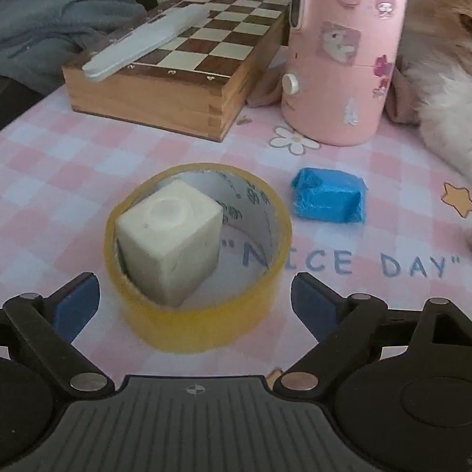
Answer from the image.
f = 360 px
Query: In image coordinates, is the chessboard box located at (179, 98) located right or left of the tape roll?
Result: left
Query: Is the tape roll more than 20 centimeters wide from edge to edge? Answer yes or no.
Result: no
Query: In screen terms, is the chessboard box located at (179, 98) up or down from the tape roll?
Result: up
